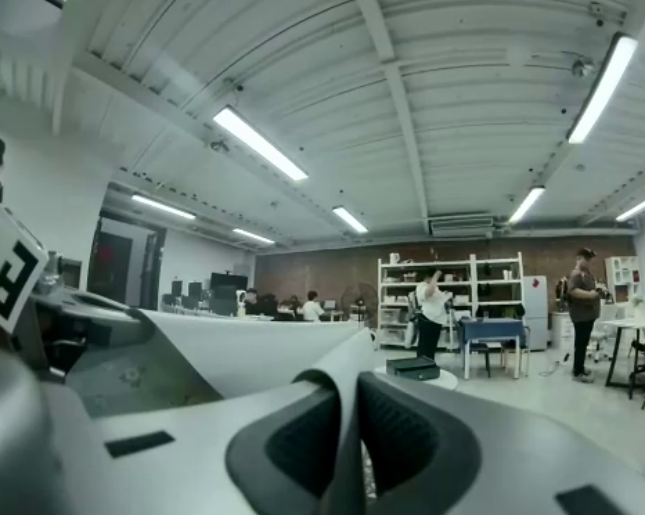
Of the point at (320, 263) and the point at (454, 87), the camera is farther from the point at (320, 263).
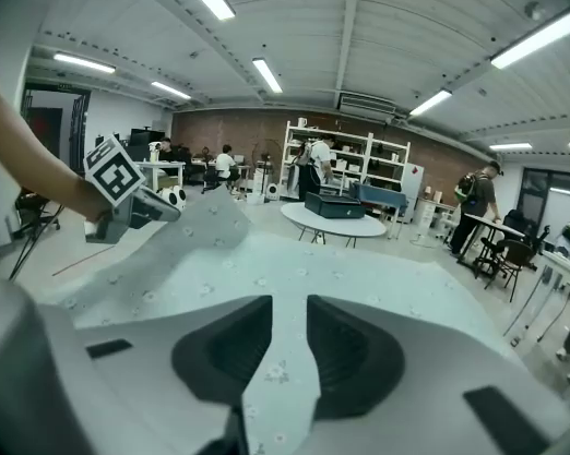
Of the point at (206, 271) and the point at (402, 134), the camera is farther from the point at (402, 134).
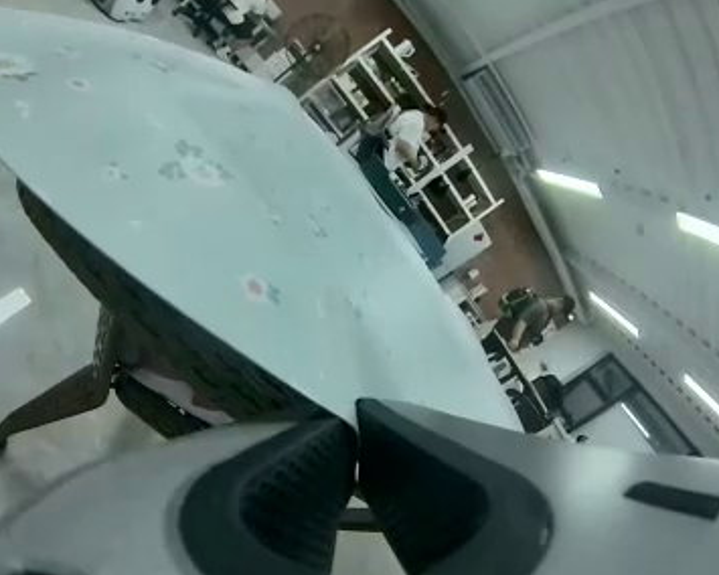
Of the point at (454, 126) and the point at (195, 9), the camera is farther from the point at (454, 126).
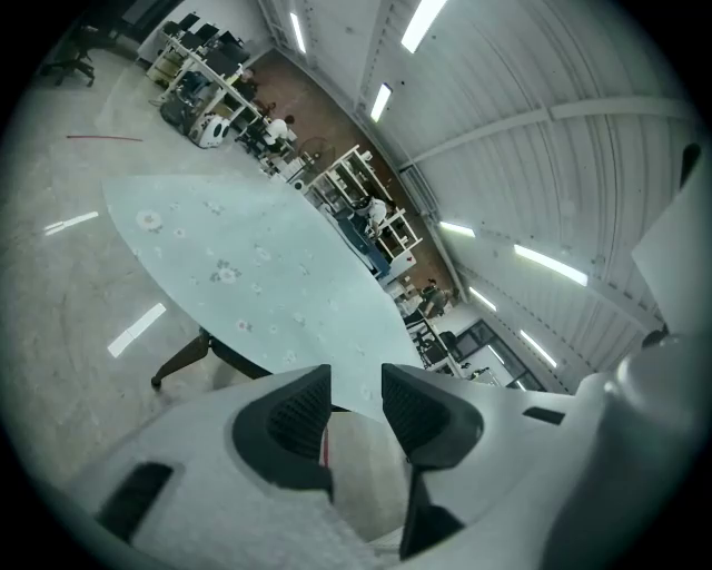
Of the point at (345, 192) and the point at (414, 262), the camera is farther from the point at (414, 262).
